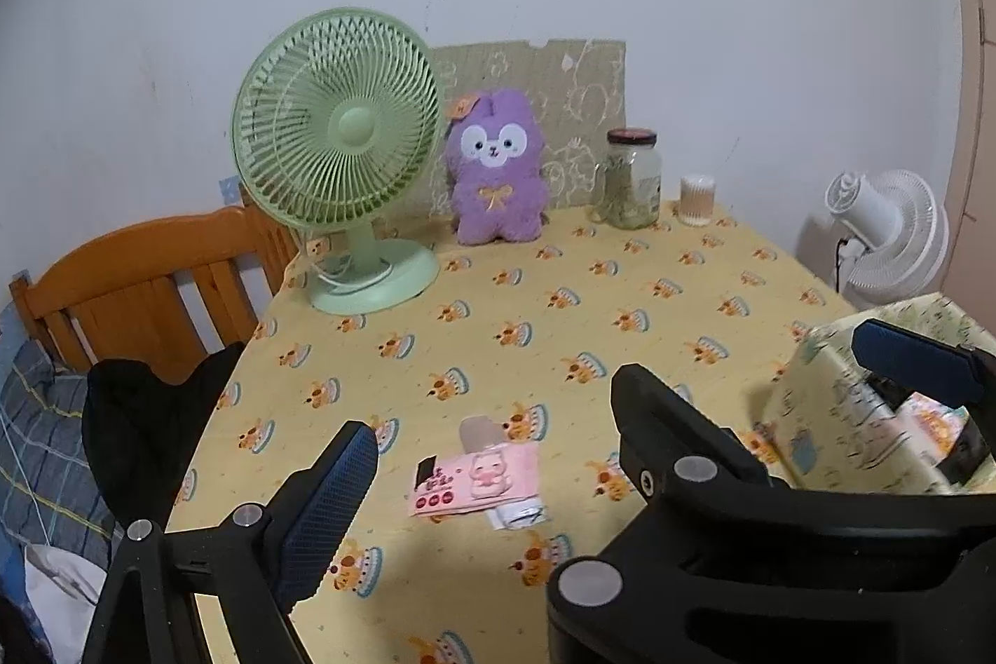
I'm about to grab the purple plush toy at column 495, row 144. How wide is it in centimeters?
12.2 centimetres
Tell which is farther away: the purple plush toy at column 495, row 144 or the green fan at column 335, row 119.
the purple plush toy
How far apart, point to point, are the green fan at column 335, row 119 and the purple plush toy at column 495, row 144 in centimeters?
26.8 centimetres
